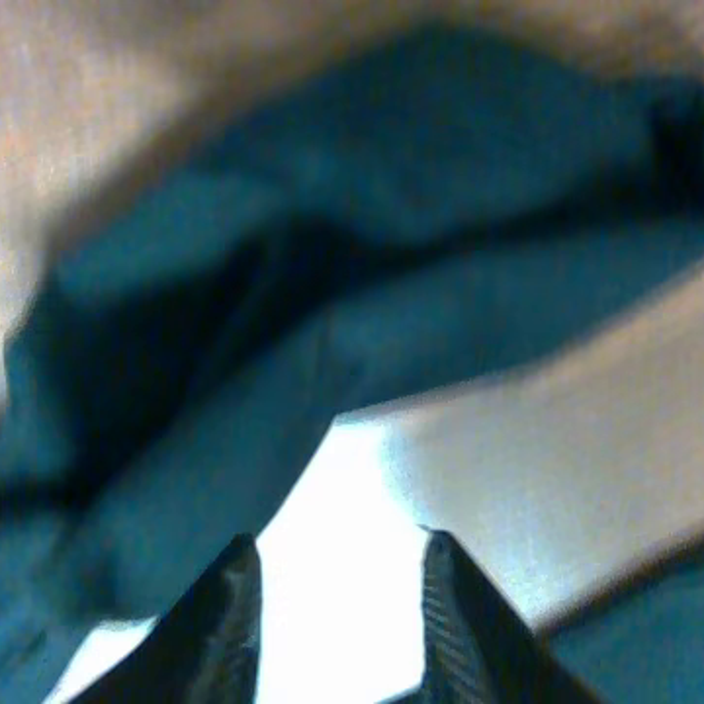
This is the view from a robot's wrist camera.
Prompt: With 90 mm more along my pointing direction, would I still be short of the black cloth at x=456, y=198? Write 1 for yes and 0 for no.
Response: 1

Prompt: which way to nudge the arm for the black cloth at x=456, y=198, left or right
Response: right

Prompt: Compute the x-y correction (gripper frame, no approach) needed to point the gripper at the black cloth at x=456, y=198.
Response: right: 31 mm and up: 36 mm

